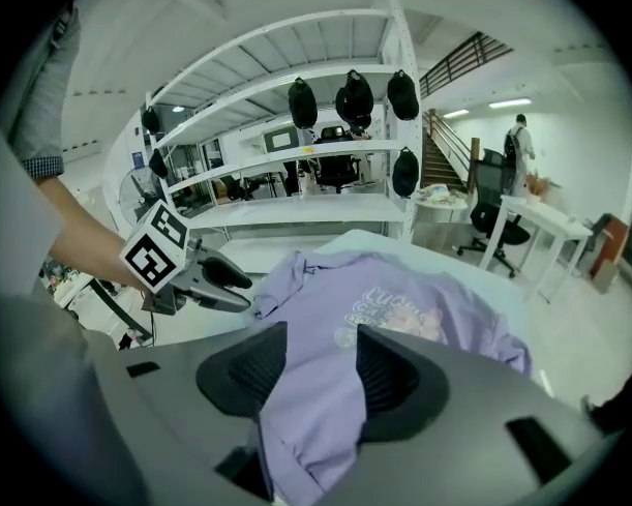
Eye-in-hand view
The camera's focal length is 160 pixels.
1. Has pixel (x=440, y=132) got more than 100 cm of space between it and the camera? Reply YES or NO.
YES
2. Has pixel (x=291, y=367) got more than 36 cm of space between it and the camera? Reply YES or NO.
NO
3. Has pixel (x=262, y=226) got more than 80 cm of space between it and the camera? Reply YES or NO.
YES
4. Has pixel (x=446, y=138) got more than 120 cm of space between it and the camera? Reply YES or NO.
YES
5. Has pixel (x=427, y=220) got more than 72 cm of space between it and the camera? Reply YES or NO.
YES
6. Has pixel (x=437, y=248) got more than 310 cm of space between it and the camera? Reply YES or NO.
NO
